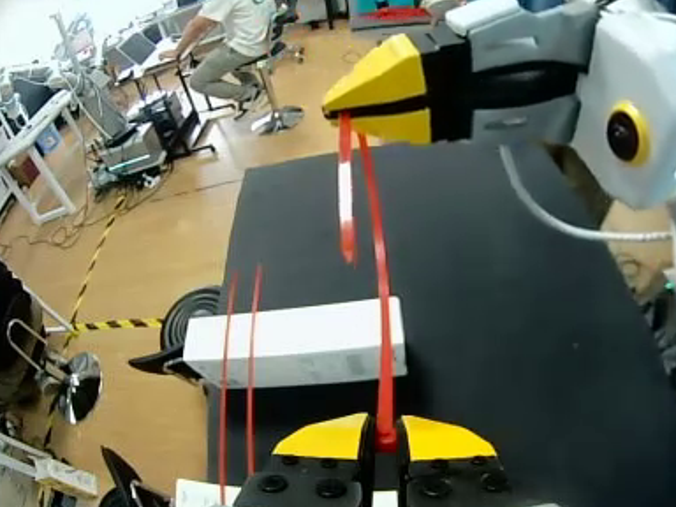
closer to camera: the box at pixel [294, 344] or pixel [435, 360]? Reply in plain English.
Of the two, the box at pixel [294, 344] and pixel [435, 360], the one nearest the camera is the box at pixel [294, 344].
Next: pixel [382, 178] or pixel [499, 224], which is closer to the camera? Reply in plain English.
Of pixel [382, 178] and pixel [499, 224], the camera is closer to pixel [499, 224].
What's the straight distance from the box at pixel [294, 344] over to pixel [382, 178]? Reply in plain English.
The box at pixel [294, 344] and pixel [382, 178] are 43.9 centimeters apart.
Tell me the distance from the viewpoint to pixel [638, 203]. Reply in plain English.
The estimated depth of pixel [638, 203] from the camera is 12.2 centimeters.
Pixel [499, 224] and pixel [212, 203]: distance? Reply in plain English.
The real-world distance between pixel [499, 224] and pixel [212, 203] is approximately 182.8 centimeters.
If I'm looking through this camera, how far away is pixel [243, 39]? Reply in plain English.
The distance between the camera and pixel [243, 39] comes out to 183.9 centimeters.
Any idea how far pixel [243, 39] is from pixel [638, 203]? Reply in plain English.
The vector from pixel [243, 39] to pixel [638, 203] has a length of 220.4 centimeters.
